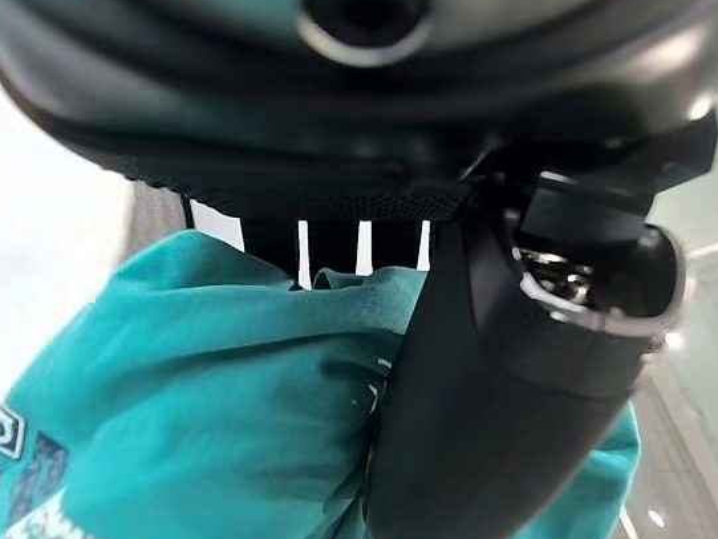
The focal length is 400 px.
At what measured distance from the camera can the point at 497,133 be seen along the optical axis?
0.06m

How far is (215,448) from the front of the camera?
0.269 ft

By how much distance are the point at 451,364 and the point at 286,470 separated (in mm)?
45

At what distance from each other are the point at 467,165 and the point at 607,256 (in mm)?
28

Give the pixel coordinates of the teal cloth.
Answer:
[191,454]

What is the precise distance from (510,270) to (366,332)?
39 millimetres

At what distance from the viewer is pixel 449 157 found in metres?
0.06

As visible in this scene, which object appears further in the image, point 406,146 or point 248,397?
point 248,397

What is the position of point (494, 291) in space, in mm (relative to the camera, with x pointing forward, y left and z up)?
(60, -20, -3)

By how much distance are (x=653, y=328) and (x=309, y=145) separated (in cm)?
5.6

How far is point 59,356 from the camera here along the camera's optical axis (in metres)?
0.10

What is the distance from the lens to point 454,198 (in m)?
0.07

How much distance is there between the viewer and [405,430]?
0.08m

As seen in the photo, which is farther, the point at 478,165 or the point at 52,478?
the point at 52,478

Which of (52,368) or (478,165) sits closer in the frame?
(478,165)

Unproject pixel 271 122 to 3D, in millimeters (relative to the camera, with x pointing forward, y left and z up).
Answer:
(57, 12, 20)

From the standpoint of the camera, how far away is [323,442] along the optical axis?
0.09m

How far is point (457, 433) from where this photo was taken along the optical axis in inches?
2.78
